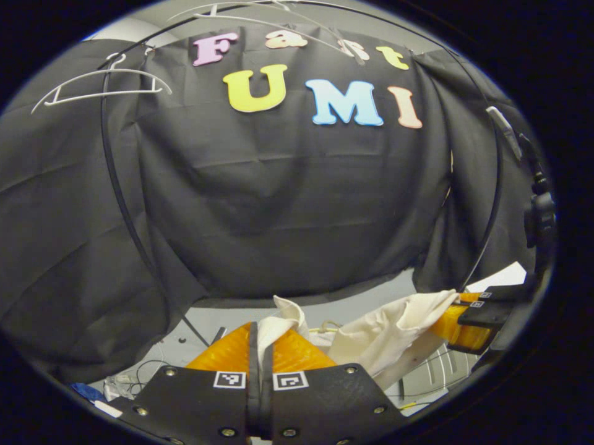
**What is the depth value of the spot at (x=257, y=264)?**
103.4cm.

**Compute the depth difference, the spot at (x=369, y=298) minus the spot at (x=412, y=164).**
20.7cm.

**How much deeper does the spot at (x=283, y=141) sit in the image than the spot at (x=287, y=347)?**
71.1cm.

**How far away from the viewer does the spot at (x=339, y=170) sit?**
88.5cm.

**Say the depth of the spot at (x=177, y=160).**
77.8cm.

